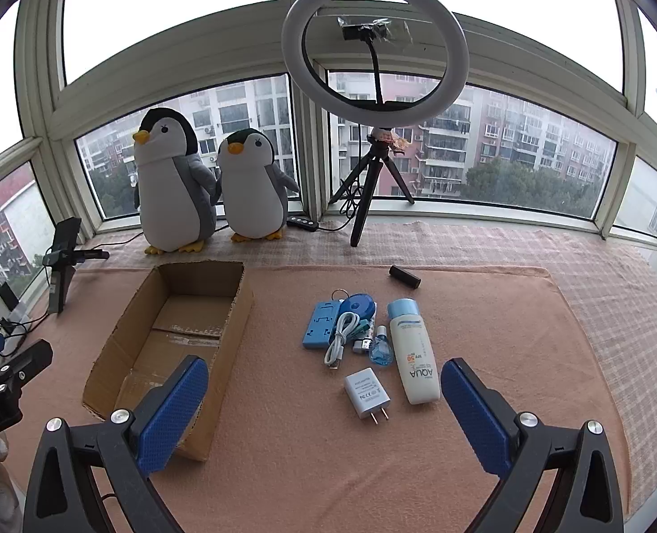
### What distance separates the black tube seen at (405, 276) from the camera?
0.419 m.

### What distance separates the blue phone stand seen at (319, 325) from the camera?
0.354 m.

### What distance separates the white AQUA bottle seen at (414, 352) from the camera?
0.297 m.

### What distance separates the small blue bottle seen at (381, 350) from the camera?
0.312 m.

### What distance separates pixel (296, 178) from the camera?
0.570 m.

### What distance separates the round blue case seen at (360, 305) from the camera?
0.362 m.

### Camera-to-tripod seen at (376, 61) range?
0.316 m.

